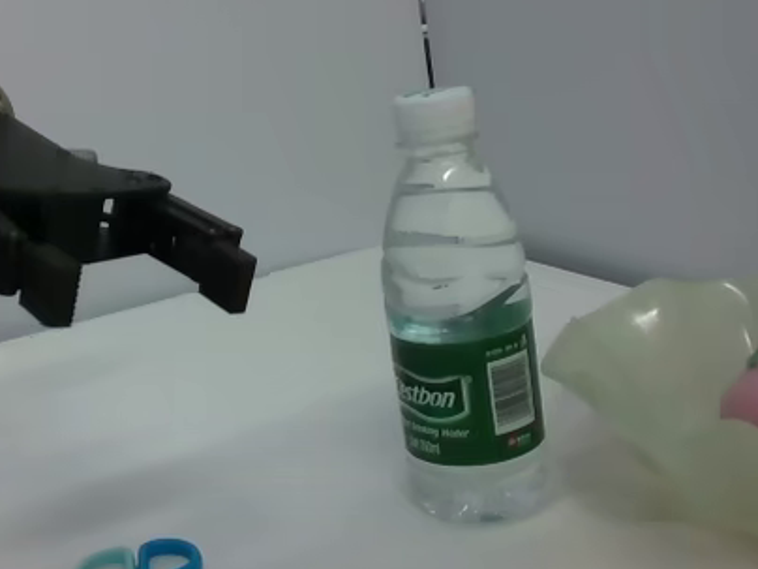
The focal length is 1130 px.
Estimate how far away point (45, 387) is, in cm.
74.2
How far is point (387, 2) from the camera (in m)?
0.941
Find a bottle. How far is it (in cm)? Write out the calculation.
Location: (454, 282)
Endpoints: (432, 90), (485, 521)
Size in the image = sqrt((485 - 432)^2 + (521 - 90)^2) = 434 px
True size ≈ 17.8 cm
Distance = focal length * true size / size in the image = 1130 * 17.8 / 434 = 46.3 cm
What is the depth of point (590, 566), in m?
0.432
